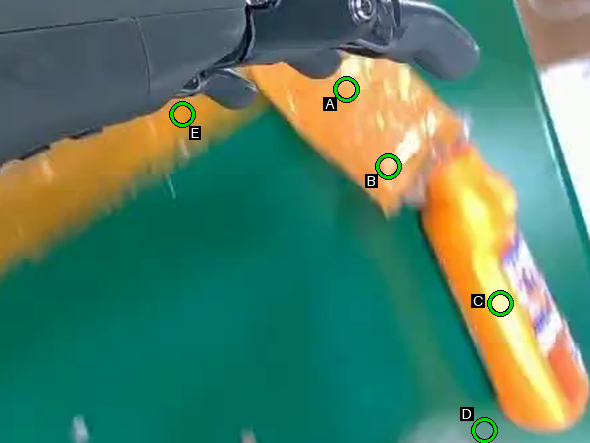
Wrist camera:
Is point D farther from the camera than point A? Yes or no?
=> yes
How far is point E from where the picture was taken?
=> roughly 30.0 centimeters
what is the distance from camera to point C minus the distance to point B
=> roughly 8.8 centimeters
